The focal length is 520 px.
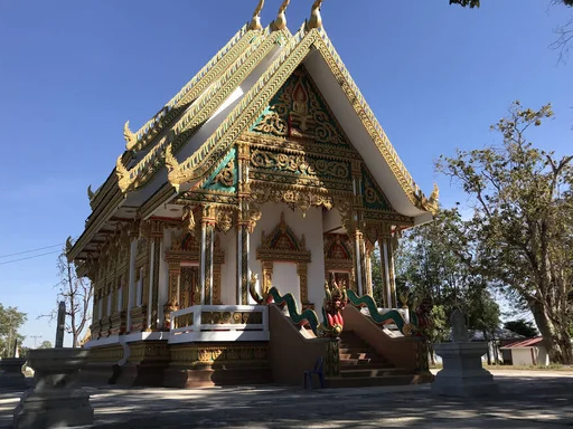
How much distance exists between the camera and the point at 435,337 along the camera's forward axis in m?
34.4

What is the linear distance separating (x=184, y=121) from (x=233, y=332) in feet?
16.5

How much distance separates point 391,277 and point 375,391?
19.2 ft

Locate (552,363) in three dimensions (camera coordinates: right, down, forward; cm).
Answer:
(917, 515, 1776)

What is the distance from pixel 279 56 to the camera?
41.8ft

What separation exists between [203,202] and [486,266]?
13.1 metres

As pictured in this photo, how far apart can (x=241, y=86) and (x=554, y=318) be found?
13.4 m

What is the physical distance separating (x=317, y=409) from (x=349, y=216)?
772 cm

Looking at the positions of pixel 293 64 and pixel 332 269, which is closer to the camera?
pixel 293 64

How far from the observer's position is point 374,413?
5258 mm

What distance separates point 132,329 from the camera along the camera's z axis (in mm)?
13303

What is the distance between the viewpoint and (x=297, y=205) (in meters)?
12.6

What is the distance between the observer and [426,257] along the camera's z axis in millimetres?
31849

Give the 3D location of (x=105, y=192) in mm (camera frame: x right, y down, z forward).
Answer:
(-5557, -675, 15941)

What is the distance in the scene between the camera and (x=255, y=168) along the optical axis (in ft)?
39.8

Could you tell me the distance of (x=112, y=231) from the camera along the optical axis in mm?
16033

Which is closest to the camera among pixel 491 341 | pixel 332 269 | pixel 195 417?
pixel 195 417

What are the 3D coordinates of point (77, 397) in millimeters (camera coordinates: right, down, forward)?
(-2024, 1774, 5059)

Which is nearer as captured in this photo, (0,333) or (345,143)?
(345,143)

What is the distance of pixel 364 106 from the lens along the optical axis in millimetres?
12886

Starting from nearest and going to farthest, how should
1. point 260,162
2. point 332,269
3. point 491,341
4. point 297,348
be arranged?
point 297,348 < point 260,162 < point 332,269 < point 491,341

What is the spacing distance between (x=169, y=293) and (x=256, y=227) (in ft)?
9.26

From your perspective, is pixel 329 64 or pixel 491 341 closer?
pixel 329 64
